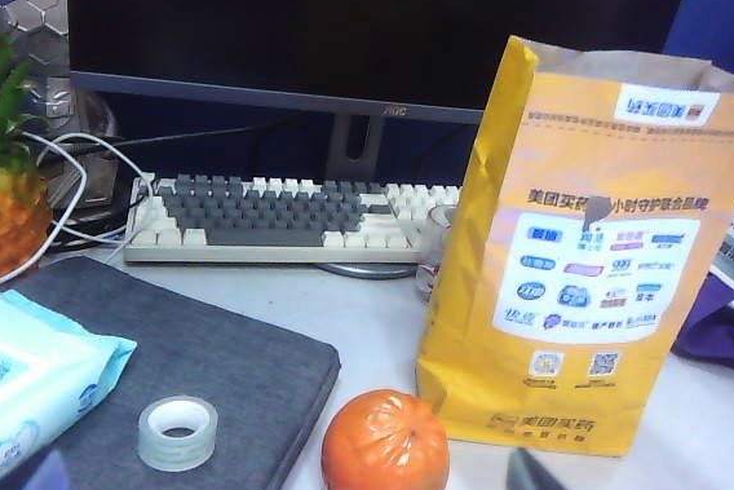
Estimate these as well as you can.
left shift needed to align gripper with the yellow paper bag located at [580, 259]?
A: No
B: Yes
A: No

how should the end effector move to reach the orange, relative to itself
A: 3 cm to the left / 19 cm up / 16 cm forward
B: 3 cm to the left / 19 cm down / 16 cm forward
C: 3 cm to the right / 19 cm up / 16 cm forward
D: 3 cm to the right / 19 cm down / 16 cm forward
D: 3 cm to the right / 19 cm down / 16 cm forward

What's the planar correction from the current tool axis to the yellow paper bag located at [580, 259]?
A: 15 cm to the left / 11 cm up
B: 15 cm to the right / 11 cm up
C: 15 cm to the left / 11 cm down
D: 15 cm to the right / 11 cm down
D: 15 cm to the right / 11 cm down

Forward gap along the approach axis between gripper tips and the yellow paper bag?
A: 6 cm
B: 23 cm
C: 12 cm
B: 23 cm

